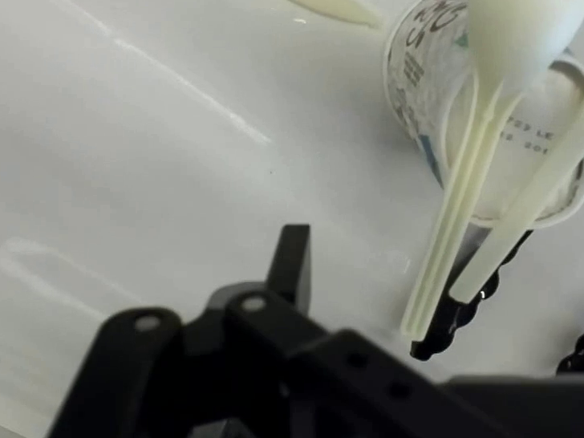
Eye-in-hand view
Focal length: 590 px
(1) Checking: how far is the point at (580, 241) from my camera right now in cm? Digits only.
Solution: 32.6
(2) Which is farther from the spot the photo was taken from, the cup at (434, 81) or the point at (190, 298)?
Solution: point at (190, 298)
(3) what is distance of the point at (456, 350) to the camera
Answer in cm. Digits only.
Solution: 37.3
